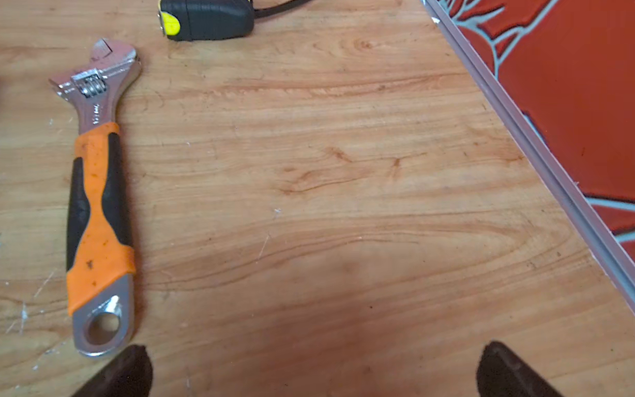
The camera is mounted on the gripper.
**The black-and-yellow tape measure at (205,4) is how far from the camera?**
~25.4 centimeters

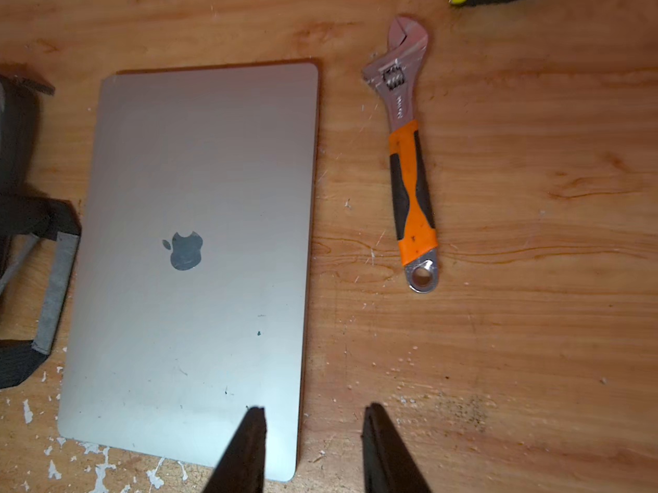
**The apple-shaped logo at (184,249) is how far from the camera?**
~30.3 centimeters

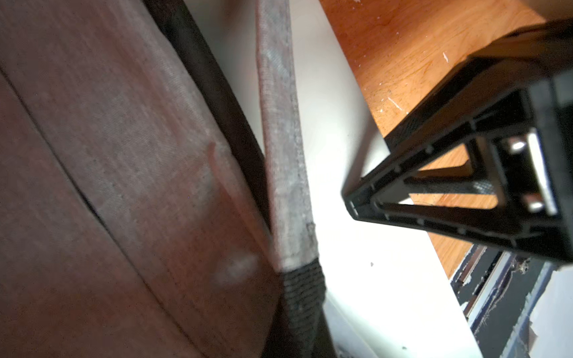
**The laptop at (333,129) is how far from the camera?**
~11.0 centimeters

